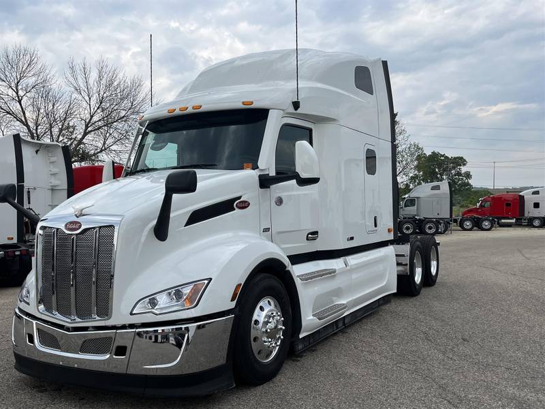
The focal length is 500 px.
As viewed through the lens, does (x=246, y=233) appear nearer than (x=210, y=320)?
No

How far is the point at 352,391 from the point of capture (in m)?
4.21

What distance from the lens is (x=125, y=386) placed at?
3.66m

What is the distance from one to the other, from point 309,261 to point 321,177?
0.99 m

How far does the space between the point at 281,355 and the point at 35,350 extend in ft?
6.80

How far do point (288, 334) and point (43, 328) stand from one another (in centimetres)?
210

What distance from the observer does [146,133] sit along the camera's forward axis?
223 inches

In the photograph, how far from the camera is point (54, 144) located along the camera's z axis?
1167cm

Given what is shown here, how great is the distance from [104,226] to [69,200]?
942mm

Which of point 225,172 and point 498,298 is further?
point 498,298

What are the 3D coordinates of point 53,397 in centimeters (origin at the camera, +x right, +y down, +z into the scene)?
(-179, 157, 408)

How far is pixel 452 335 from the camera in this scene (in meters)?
6.07

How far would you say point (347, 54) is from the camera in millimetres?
6711

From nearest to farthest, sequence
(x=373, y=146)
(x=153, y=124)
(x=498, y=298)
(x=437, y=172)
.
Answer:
(x=153, y=124) → (x=373, y=146) → (x=498, y=298) → (x=437, y=172)

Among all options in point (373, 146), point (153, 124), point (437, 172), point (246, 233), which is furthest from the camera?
point (437, 172)

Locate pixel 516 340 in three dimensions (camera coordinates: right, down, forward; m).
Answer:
(2.84, 1.59, 5.83)

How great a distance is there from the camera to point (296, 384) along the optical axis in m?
4.41

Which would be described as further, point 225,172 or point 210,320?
point 225,172

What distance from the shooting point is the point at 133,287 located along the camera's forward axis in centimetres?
377

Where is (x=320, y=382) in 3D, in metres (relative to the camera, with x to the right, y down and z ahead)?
(0.43, 1.58, 4.43)

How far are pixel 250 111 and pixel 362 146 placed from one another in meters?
2.05

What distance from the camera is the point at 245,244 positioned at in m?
4.32

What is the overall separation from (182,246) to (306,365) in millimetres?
1846
